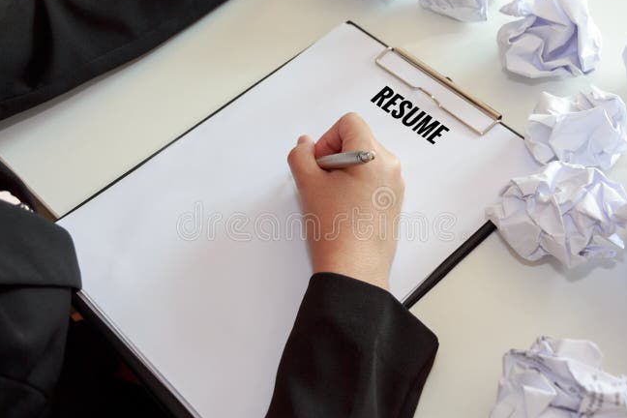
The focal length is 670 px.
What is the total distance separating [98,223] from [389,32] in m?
0.37

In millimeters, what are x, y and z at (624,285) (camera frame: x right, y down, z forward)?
(274, 68, 589)

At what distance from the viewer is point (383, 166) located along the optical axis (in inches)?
23.7

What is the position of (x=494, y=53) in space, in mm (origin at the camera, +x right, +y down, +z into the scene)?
(196, -168, 728)

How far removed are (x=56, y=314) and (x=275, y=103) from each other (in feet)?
0.97

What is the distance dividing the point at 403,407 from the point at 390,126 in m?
0.28

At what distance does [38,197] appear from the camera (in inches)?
25.6

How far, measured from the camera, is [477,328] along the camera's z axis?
571 millimetres

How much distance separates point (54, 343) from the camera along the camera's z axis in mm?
542

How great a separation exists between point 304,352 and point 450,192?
0.69 ft

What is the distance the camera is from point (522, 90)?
2.31 feet

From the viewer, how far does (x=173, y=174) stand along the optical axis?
65 cm

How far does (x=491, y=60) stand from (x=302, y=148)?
0.82 feet

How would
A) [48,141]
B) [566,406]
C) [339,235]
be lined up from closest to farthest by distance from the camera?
[566,406]
[339,235]
[48,141]

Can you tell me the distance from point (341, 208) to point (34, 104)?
0.35m

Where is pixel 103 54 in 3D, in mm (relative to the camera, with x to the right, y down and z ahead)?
(-223, -164, 721)

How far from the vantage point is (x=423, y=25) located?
75 cm

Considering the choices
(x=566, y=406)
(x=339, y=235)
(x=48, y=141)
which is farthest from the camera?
(x=48, y=141)

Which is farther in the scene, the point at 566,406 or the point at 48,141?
the point at 48,141

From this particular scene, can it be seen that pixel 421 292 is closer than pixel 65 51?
Yes

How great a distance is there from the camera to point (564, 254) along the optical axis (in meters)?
0.57

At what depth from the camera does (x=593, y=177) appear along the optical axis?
1.91 feet
